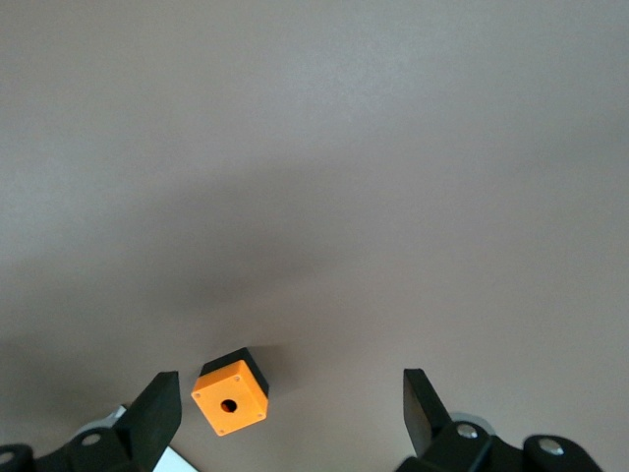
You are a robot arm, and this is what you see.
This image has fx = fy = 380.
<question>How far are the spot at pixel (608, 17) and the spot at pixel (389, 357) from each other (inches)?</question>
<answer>19.9 inches</answer>
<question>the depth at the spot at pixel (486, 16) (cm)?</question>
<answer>43.5 centimetres</answer>
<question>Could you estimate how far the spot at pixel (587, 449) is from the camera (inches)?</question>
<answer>24.3 inches</answer>
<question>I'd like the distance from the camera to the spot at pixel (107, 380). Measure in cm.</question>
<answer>55.4 centimetres</answer>
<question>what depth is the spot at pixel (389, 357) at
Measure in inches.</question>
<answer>22.0 inches</answer>
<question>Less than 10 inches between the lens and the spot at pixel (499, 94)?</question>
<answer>No</answer>
